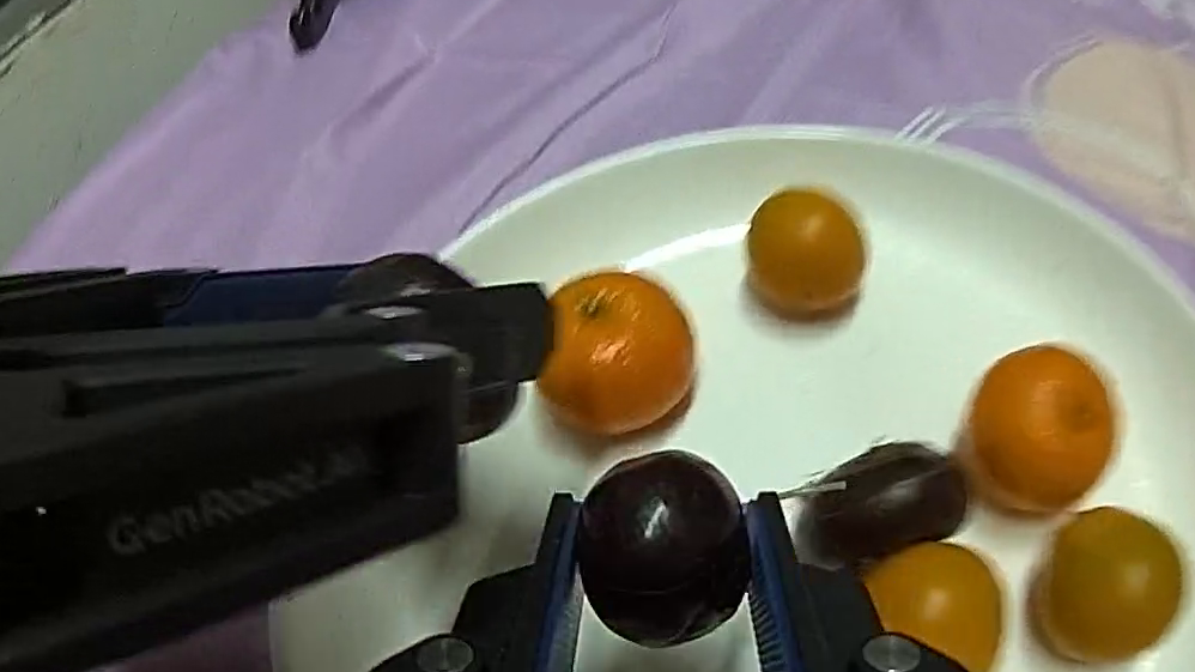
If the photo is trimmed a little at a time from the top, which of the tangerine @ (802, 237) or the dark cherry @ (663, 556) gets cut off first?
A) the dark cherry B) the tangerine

B) the tangerine

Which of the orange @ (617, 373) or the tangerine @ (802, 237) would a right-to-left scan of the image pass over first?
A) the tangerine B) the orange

A) the tangerine

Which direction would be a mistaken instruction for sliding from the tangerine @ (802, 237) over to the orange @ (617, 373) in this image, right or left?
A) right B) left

A) right

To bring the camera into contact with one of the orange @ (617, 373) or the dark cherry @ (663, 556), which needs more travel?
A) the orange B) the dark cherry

A) the orange

